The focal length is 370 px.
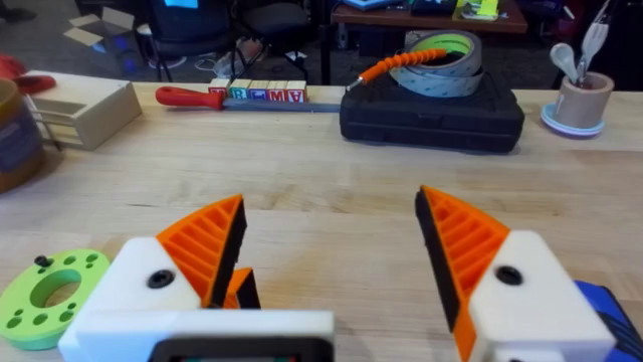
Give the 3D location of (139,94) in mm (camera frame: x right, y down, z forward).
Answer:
(-322, -141, 634)

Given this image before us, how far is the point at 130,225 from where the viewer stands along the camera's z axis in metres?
0.393

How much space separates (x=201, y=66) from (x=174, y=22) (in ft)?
3.474

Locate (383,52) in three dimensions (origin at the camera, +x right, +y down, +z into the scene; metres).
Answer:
(0.241, -0.517, 1.543)

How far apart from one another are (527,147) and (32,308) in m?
0.570

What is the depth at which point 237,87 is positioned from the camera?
58.8cm

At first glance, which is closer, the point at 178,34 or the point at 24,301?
the point at 24,301

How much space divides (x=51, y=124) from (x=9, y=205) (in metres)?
0.128

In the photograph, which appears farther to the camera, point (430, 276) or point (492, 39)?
point (492, 39)

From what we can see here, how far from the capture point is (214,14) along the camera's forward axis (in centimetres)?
209.7

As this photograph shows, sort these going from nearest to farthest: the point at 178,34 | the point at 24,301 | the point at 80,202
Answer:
the point at 24,301
the point at 80,202
the point at 178,34

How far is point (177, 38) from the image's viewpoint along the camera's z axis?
2.109 meters

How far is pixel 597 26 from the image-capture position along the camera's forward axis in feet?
1.565

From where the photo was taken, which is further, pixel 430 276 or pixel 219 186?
pixel 219 186

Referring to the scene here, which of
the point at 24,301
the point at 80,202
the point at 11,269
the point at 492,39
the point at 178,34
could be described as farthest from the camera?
the point at 492,39

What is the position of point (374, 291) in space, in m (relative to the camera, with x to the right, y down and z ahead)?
(0.043, 0.103, 0.329)

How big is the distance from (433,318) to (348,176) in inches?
7.83

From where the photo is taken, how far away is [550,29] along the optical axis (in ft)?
9.935

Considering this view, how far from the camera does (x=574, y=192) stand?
1.408 feet

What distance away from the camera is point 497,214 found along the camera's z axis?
0.403m

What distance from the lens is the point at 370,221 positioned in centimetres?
39.6

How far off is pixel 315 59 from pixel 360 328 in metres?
3.028

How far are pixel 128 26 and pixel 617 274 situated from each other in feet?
11.265
